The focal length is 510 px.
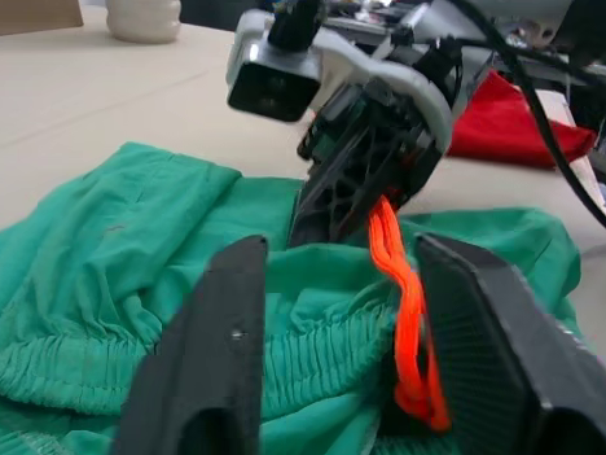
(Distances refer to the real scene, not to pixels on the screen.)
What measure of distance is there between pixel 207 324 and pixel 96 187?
17.9 cm

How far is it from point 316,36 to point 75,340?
0.17 metres

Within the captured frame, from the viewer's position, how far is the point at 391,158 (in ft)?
0.73

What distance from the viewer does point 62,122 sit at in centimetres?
39.9

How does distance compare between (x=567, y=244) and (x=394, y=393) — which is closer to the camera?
(x=394, y=393)

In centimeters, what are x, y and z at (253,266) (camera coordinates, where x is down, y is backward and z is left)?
(0.6, -8.2, 0.8)

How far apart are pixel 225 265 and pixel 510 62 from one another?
0.706ft

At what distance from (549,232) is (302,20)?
135 millimetres

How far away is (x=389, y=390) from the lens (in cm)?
14.9

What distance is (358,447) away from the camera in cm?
13.8

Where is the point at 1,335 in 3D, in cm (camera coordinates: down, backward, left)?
(3.4, -15.6, 9.4)

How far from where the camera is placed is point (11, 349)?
0.14 m

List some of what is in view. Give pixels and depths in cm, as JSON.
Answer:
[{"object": "gathered waistband", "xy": [66, 366], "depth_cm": 14.5}]

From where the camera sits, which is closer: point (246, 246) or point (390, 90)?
point (246, 246)

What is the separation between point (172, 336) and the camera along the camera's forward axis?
67 mm

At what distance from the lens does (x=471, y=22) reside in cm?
24.5

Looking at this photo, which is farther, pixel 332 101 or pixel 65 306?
pixel 332 101

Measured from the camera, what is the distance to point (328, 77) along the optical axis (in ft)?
0.80
